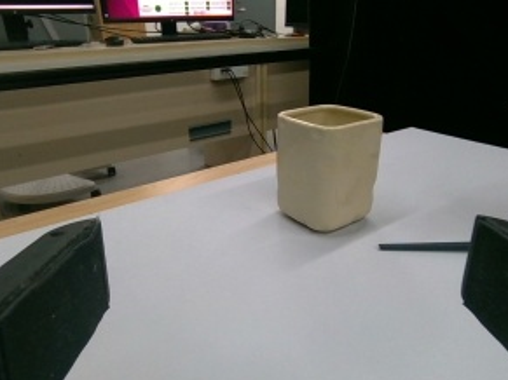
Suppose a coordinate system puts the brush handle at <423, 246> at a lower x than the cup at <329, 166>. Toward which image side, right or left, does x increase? Left.
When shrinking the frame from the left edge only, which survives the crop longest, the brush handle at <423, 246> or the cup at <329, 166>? The brush handle.
